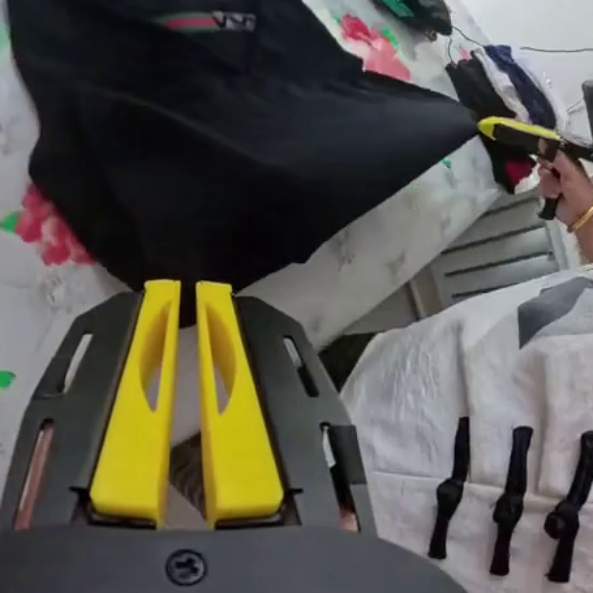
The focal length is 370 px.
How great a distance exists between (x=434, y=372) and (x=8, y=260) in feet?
1.093

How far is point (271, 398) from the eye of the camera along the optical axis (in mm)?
83

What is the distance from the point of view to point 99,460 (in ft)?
0.197

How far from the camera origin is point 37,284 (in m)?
0.208

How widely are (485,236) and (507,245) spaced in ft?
0.349

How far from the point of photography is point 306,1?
0.529 meters

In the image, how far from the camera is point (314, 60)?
17.59 inches

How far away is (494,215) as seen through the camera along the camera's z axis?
143.6cm

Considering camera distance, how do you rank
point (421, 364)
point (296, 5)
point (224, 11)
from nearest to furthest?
point (421, 364), point (224, 11), point (296, 5)

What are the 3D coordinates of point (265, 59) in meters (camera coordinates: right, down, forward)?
(-0.023, -0.284, 0.388)

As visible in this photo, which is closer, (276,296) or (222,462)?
(222,462)

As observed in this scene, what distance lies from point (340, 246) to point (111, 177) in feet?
0.828

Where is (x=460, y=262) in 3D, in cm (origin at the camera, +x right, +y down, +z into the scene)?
(75.5, -14.5, 162.2)

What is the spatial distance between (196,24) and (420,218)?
407mm

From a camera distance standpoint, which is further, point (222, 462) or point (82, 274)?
point (82, 274)

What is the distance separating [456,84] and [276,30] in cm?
65.5

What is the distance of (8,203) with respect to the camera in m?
0.201

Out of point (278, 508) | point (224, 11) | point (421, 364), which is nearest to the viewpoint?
point (278, 508)

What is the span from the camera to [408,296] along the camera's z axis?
1788mm

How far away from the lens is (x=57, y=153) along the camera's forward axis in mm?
223

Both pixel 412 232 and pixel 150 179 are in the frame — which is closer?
pixel 150 179

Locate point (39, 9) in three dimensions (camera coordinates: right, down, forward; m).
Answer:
(-0.216, -0.270, 0.213)

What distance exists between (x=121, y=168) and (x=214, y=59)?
0.180 metres
